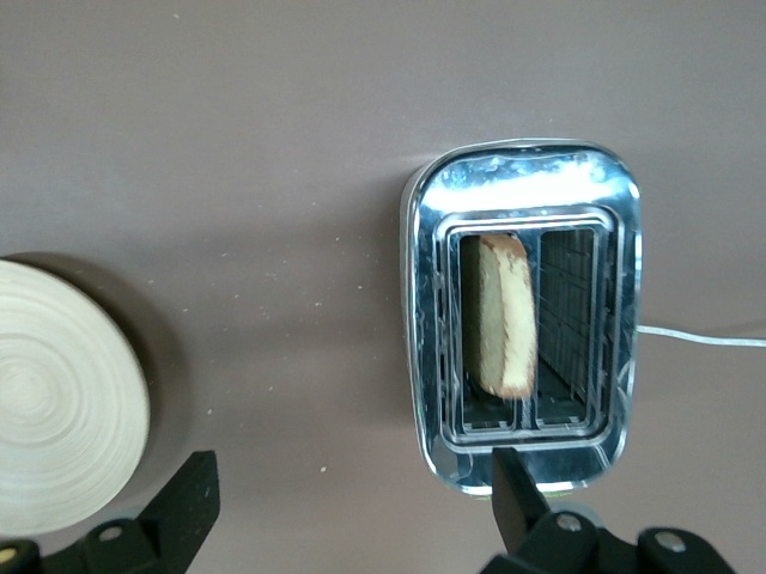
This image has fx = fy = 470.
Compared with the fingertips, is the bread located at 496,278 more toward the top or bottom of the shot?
Top.

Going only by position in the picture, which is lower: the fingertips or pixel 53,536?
Pixel 53,536.

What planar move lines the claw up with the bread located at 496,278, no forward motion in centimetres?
Right by 7.9 cm, up by 5.2 cm.

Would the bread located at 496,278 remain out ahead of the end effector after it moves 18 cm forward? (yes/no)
No.

